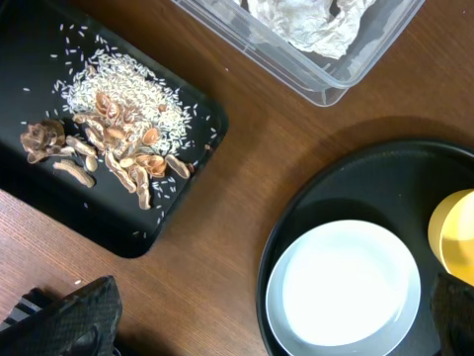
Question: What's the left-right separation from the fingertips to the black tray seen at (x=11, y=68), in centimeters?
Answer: left 27.6 cm

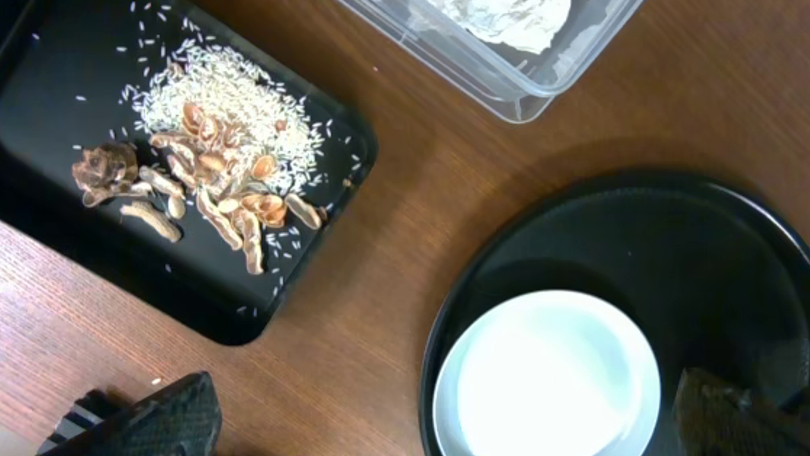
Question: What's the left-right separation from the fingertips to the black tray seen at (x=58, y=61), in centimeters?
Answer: left 27.6 cm

